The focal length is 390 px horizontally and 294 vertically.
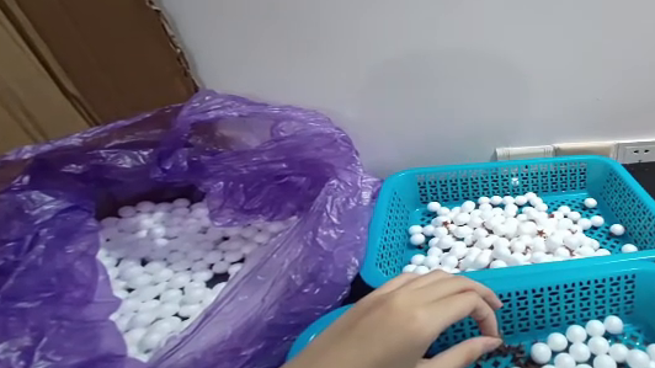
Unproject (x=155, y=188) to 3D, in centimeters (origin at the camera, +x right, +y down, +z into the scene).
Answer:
(-16.3, -0.1, 54.9)

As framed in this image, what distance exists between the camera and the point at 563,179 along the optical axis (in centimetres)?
44.4

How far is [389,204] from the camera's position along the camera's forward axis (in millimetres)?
455

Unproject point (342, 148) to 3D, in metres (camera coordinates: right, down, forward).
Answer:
(0.011, -0.039, 0.371)

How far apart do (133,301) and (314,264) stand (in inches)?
8.44

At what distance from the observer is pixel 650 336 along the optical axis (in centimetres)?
27.5

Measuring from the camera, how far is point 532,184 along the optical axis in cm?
45.5

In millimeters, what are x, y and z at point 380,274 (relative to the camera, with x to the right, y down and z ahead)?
(44, 101, 370)

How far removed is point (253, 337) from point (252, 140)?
0.28m

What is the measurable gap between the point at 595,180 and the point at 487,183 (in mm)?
139

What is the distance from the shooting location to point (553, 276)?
0.29 metres

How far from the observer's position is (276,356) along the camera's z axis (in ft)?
1.09

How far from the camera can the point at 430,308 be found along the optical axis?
246 mm

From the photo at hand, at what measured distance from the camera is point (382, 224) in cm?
42.0

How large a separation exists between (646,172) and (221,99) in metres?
0.54

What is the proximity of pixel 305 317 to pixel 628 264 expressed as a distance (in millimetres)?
239

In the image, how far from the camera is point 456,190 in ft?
1.59
